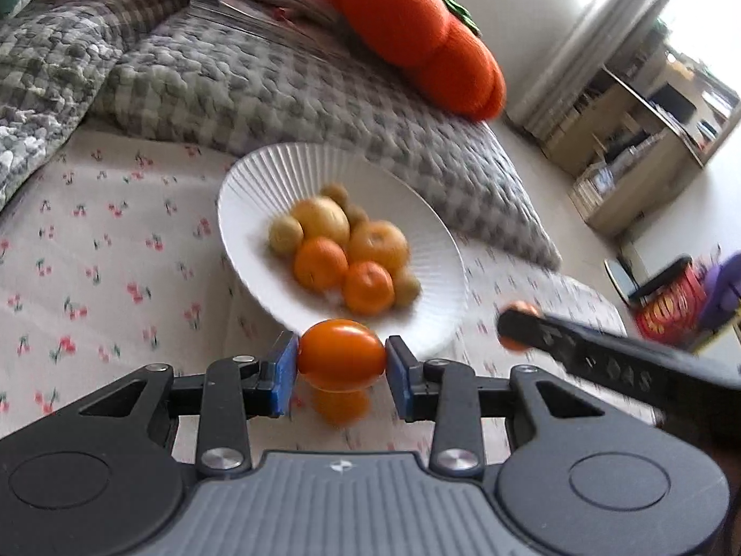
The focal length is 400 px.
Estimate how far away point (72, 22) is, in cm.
27.1
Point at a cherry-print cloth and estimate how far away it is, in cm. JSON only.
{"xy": [85, 271], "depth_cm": 23.3}
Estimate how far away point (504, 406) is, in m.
0.09
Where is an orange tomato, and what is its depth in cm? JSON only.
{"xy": [341, 362], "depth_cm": 13.7}
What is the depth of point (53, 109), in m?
0.25
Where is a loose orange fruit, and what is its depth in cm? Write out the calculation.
Pixel: (341, 405)
Opposite edges: (312, 405), (368, 408)
Size in the image = √((368 - 312)² + (408 - 405)²) = 56 px
Physical size ≈ 3.6 cm
Depth = focal length · physical size / size in the image = 400 · 3.6 / 56 = 25.7 cm
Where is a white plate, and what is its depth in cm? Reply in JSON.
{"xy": [257, 185], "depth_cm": 30.7}
